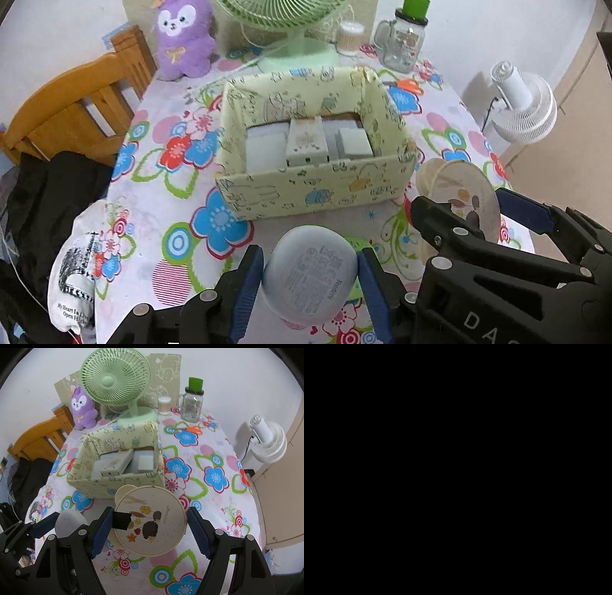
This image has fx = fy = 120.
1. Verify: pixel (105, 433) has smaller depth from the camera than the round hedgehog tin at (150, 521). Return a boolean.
False
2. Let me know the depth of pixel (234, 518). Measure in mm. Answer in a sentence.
Pixel (234, 518) has a depth from the camera of 228 millimetres.
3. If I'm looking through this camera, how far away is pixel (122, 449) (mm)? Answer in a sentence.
Looking through the camera, pixel (122, 449) is about 323 millimetres away.
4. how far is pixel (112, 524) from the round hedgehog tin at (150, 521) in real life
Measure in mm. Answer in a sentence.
The vector from the round hedgehog tin at (150, 521) to pixel (112, 524) has a length of 38 millimetres.
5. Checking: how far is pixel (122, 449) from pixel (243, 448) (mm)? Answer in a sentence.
As the crow flies, pixel (122, 449) to pixel (243, 448) is 932 millimetres.
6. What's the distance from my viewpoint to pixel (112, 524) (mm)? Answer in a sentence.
The distance from the camera to pixel (112, 524) is 106 millimetres.
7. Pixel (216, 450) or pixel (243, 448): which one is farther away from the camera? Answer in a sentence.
From the camera's viewpoint, the farther of pixel (216, 450) and pixel (243, 448) is pixel (243, 448).
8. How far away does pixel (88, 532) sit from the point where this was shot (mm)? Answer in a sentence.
As far as I can tell, pixel (88, 532) is 71 millimetres from the camera.
